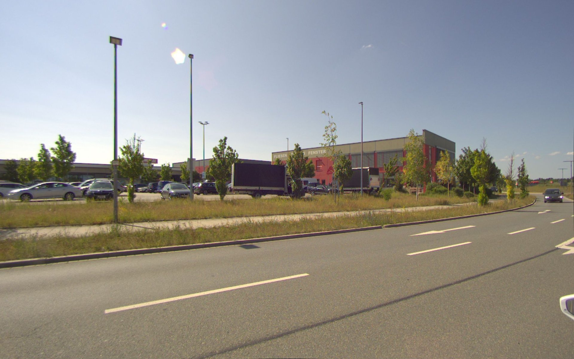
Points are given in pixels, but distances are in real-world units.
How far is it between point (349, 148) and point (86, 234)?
223 ft

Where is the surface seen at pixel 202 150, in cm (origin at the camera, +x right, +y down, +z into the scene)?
(-1330, -455, 4516)

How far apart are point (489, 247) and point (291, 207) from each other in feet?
37.2

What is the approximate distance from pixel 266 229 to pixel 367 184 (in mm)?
26899

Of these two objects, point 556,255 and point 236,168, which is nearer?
point 556,255

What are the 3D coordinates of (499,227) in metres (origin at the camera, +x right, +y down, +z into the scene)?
(8.07, 1.68, 11.28)

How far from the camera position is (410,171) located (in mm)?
30423

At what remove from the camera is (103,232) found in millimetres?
8896

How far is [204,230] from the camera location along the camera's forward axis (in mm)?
10310

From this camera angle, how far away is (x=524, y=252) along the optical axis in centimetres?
670

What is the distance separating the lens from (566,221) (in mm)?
13048

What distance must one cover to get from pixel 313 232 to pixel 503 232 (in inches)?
248

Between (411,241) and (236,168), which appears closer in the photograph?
(411,241)

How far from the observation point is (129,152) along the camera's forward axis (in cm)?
1917

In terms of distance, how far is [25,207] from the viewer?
43.0ft

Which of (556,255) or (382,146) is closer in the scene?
(556,255)

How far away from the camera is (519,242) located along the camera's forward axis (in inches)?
315

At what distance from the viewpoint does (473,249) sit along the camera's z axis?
23.2 ft

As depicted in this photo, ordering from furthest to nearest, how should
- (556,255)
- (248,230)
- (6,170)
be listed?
(6,170)
(248,230)
(556,255)

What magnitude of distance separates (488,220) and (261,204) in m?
12.3

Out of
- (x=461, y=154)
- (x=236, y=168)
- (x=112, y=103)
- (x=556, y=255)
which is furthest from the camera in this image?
(x=461, y=154)

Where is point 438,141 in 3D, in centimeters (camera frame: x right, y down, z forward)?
(3172, -813, 6272)

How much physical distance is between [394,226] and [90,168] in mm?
82030
